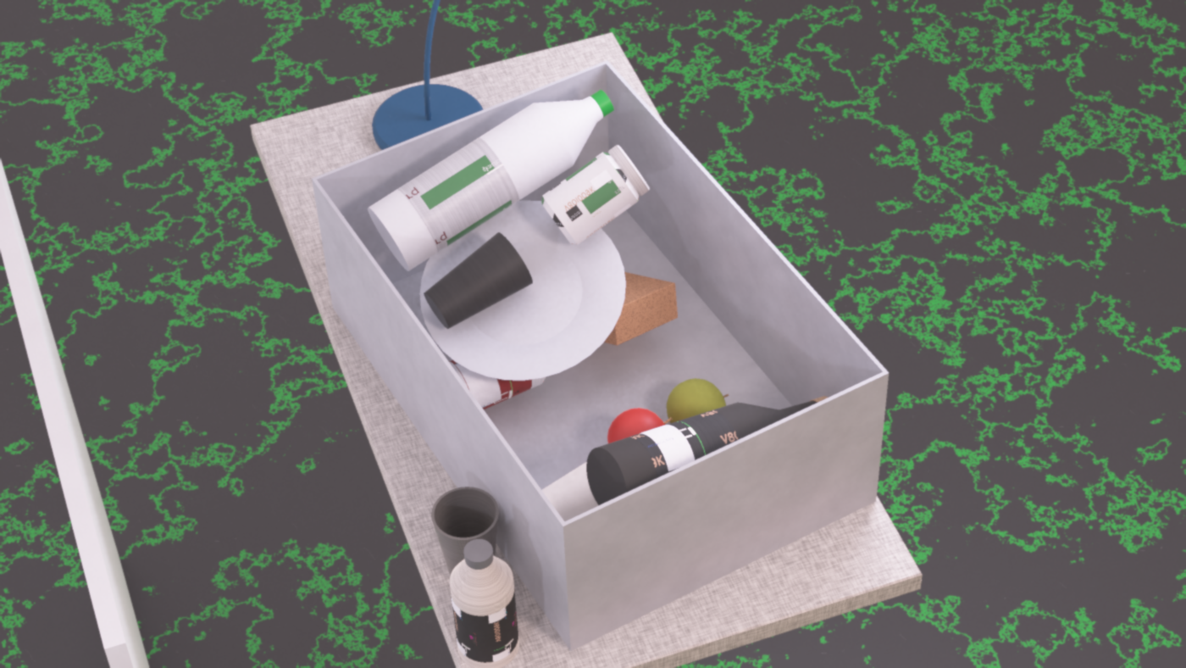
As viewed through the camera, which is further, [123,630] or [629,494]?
[629,494]

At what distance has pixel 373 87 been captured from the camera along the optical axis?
4.351 metres

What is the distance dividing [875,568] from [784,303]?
0.317 m

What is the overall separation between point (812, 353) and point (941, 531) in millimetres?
1076

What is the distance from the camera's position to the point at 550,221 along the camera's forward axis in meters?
2.739

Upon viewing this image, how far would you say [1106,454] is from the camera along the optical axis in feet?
12.121

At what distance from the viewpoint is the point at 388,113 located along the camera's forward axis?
3.068 metres

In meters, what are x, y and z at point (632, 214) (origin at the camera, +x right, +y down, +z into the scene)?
(0.050, -0.152, 2.937)

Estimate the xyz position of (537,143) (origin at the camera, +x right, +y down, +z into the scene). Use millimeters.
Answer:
(-65, -222, 2685)

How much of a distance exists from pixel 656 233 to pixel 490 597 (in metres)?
0.662

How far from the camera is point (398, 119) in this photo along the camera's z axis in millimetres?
3058

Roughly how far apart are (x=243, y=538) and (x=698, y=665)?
75.3 cm

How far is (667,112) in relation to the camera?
428.0cm

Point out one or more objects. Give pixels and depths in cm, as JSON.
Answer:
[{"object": "bottle", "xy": [485, 177], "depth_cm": 267.3}]

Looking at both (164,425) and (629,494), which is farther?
(164,425)

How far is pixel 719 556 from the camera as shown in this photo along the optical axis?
252.5cm

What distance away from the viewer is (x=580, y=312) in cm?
268.4

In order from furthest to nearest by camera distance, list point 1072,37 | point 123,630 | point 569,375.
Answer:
point 1072,37 > point 569,375 > point 123,630
